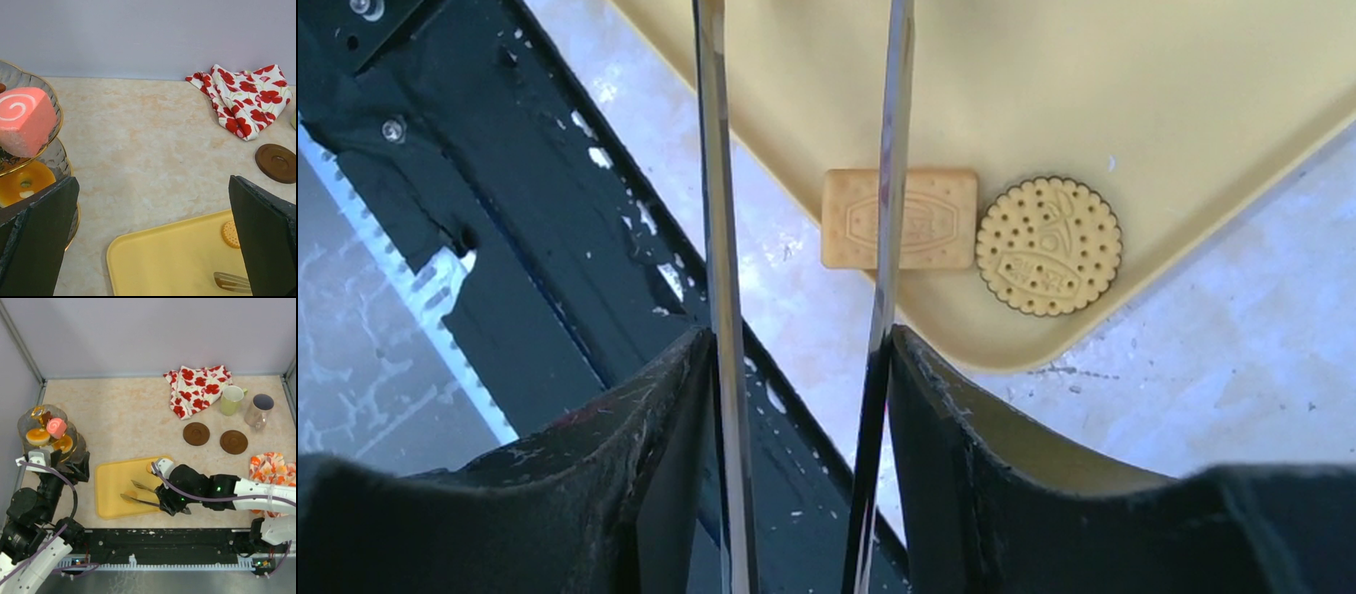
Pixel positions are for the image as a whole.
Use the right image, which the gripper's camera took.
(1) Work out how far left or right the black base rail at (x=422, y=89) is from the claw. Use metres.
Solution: Left by 0.17 metres
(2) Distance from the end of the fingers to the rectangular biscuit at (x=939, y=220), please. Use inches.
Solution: About 4 inches
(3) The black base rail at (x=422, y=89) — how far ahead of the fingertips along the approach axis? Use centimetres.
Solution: About 15 centimetres
